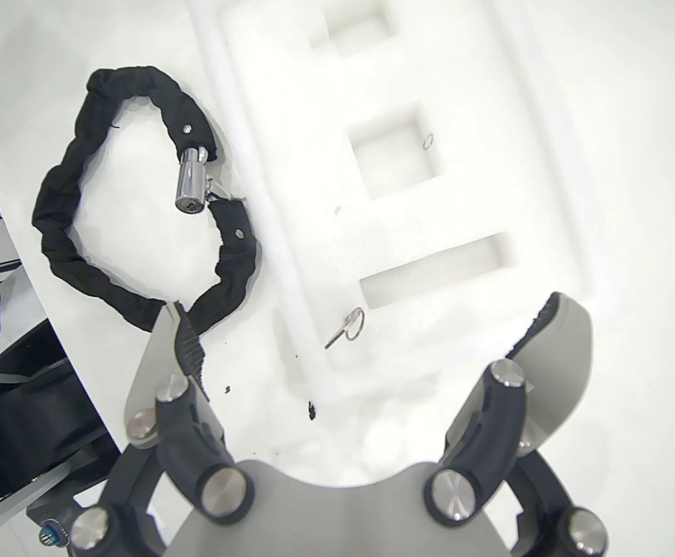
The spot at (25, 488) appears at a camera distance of 42.5 centimeters.
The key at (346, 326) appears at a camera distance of 20.7 centimeters.
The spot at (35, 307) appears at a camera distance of 54.8 centimeters.
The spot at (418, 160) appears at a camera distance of 20.5 centimeters.
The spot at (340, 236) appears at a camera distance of 21.0 centimeters.
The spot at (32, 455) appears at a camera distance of 49.3 centimeters.
